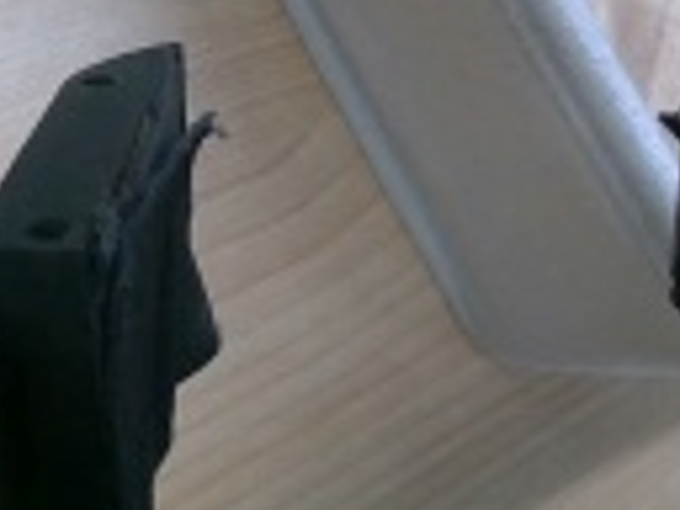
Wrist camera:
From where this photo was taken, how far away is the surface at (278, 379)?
23.0 centimetres.

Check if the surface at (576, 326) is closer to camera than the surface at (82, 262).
No.

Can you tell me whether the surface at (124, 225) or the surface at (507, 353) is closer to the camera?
The surface at (124, 225).

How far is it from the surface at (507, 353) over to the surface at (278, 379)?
4.5 centimetres.

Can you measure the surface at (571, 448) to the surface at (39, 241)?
18.4 centimetres.

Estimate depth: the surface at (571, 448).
24.4 centimetres.

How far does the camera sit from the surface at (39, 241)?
7.7 centimetres.

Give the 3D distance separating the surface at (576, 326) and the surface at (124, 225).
12.6 centimetres.

